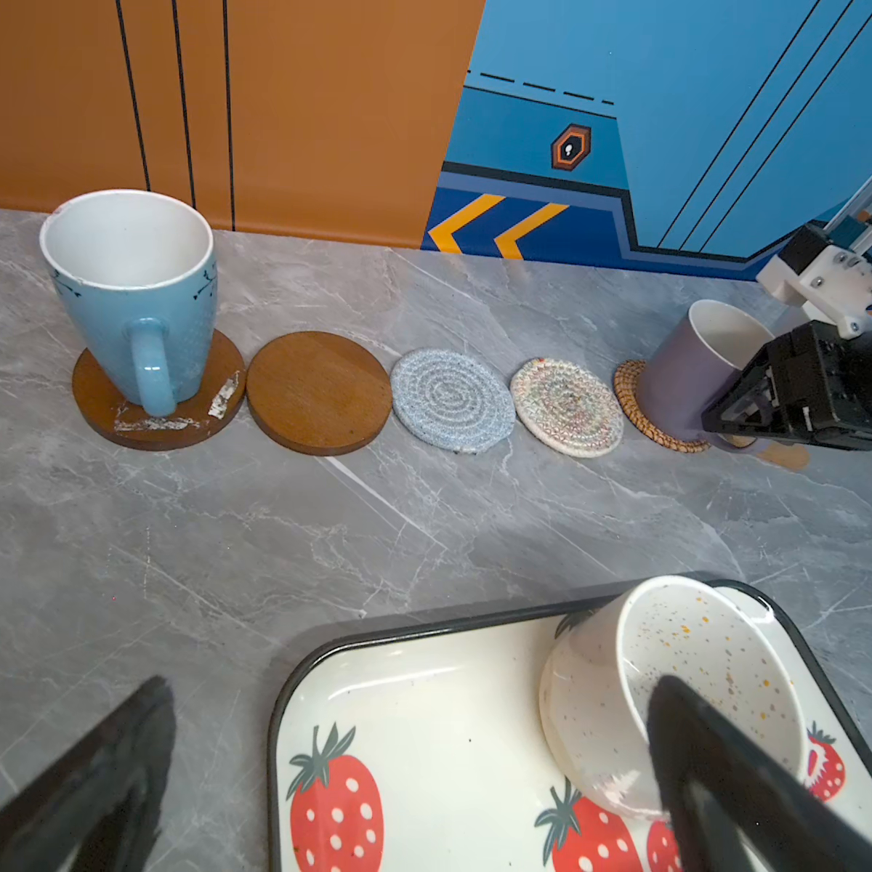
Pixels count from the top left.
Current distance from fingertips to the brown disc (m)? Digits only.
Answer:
0.306
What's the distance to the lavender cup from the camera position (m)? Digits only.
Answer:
0.408
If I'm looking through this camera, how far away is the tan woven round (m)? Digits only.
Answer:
0.468
